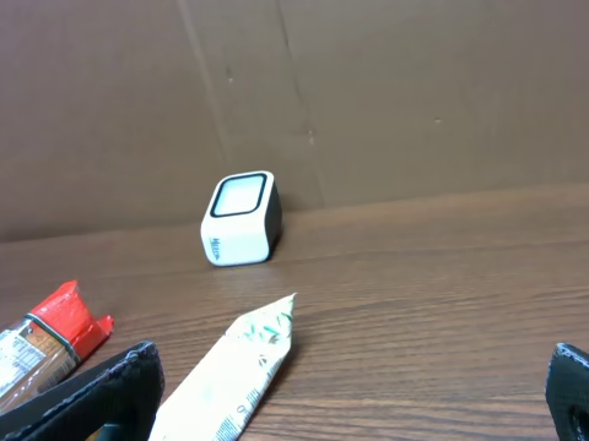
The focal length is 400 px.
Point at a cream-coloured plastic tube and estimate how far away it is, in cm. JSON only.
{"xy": [206, 410], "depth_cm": 27.9}
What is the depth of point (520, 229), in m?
0.48
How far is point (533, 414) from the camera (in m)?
0.27
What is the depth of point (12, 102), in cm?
66.6
